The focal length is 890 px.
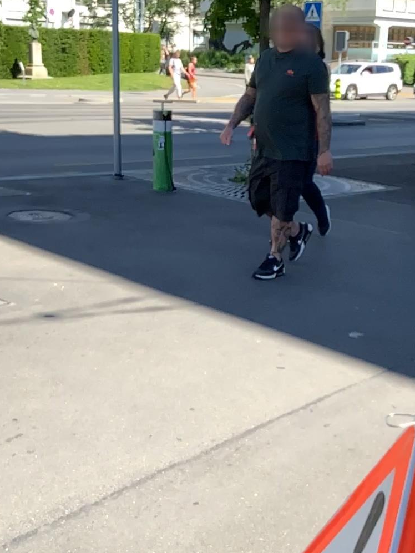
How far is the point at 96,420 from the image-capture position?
3352 mm

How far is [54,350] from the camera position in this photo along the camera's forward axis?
411 centimetres

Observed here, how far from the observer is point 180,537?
8.49 ft

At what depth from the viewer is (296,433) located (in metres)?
3.33

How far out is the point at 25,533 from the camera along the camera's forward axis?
2.58 meters

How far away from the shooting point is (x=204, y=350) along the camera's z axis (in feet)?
13.7

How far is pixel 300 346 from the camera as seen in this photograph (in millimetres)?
4331

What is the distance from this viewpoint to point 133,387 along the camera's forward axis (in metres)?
3.70
